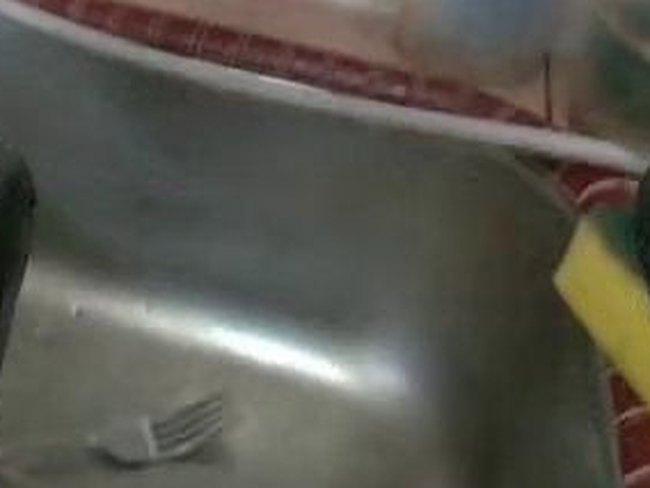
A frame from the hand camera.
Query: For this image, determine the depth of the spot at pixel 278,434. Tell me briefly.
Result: Seen from the camera, the spot at pixel 278,434 lies at a depth of 0.423 m.
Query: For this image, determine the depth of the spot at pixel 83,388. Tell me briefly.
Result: Seen from the camera, the spot at pixel 83,388 lies at a depth of 0.421 m.
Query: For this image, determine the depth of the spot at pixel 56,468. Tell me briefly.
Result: Seen from the camera, the spot at pixel 56,468 lies at a depth of 0.389 m.
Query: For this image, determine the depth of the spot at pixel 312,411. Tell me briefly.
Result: Seen from the camera, the spot at pixel 312,411 lies at a depth of 0.433 m.
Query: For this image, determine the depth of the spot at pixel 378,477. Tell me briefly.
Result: Seen from the camera, the spot at pixel 378,477 lies at a depth of 0.410 m.
